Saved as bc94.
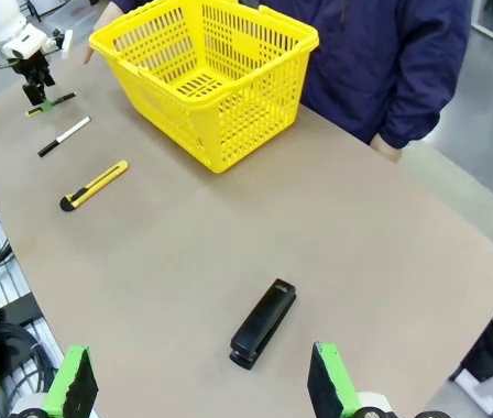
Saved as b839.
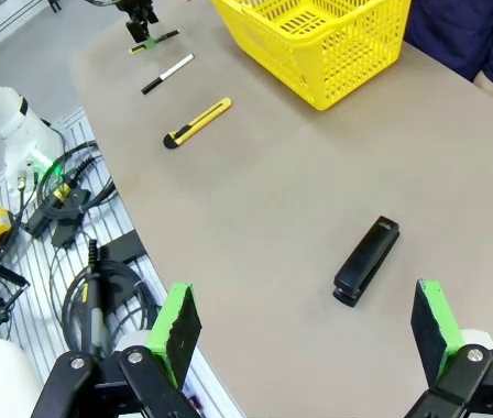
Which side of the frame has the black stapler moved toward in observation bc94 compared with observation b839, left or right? left
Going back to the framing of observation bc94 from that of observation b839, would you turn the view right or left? right
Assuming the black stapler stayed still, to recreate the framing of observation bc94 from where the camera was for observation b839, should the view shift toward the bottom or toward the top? toward the top
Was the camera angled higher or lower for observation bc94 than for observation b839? higher
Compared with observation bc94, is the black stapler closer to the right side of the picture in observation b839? yes
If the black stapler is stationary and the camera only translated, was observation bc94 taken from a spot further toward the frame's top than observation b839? yes
